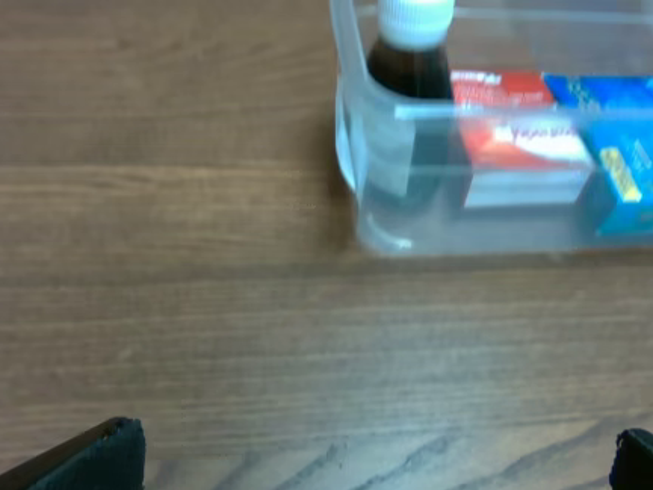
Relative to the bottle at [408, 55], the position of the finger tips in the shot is lower.
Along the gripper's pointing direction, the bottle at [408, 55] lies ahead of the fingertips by 6.0 inches.
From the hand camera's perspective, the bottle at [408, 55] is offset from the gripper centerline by 2.5 inches up.
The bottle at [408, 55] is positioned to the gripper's right.
